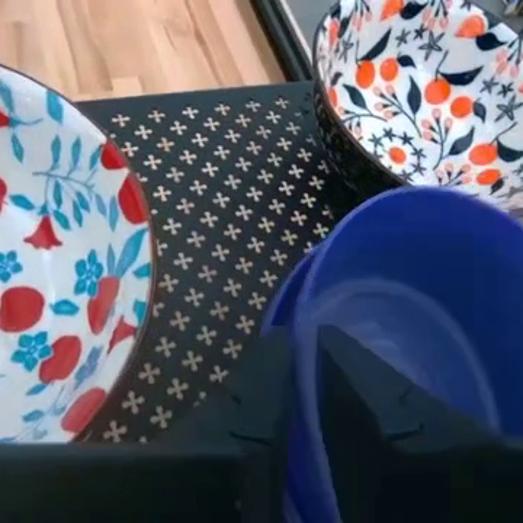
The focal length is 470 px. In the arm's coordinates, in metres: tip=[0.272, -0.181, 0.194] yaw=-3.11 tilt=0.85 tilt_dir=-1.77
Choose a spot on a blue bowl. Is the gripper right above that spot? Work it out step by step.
Blue bowl: at (430, 276)
Spot straight below the gripper: (240, 402)
Offset right in the image ≈ 0.053 m
Offset up in the image ≈ 0.034 m
Image right, in the arm's axes = (cos(yaw), sin(yaw)) = (cos(-3.11), sin(-3.11)) = (-1.000, -0.032)
Image up, in the arm's axes = (-sin(yaw), cos(yaw)) = (0.032, -1.000)
Move = offset right * image right + offset up * image up = 0.053 * (-1.000, -0.032) + 0.034 * (0.032, -1.000) = (-0.052, -0.036) m
New position = tip + move = (0.272, -0.181) + (-0.052, -0.036) = (0.220, -0.217) m
Distance to move = sqrt((-0.052)^2 + (-0.036)^2) = 0.063 m
Lined up (within 0.02 m)? 0.063 >= 0.02, so no
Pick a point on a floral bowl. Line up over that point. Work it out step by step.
Floral bowl: at (443, 108)
Spot straight below the gripper: (240, 402)
Offset right in the image ≈ 0.099 m
Offset up in the image ≈ 0.147 m
Image right, in the arm's axes = (cos(yaw), sin(yaw)) = (cos(-3.11), sin(-3.11)) = (-1.000, -0.032)
Image up, in the arm's axes = (-sin(yaw), cos(yaw)) = (0.032, -1.000)
Move = offset right * image right + offset up * image up = 0.099 * (-1.000, -0.032) + 0.147 * (0.032, -1.000) = (-0.094, -0.150) m
New position = tip + move = (0.272, -0.181) + (-0.094, -0.150) = (0.178, -0.331) m
Distance to move = sqrt((-0.094)^2 + (-0.150)^2) = 0.177 m
Lined up before the move (within 0.02 m)? 0.177 >= 0.02, so no
